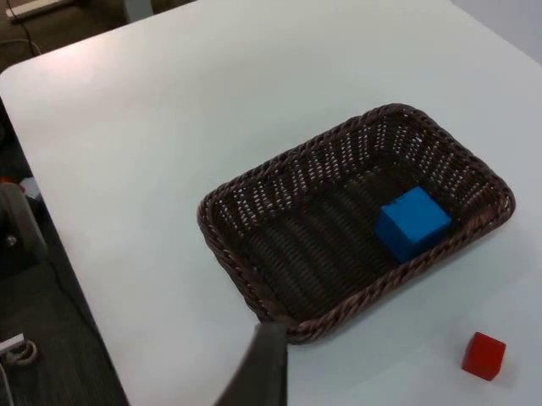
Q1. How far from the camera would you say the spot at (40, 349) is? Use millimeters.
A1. Around 1340 mm.

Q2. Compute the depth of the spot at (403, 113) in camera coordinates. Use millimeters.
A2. 605 mm.

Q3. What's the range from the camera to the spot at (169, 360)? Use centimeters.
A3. Its depth is about 50.8 cm.

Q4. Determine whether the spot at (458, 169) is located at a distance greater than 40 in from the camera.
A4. no

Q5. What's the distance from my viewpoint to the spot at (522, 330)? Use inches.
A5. Estimated at 20.3 in.

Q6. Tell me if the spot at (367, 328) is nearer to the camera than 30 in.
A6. yes

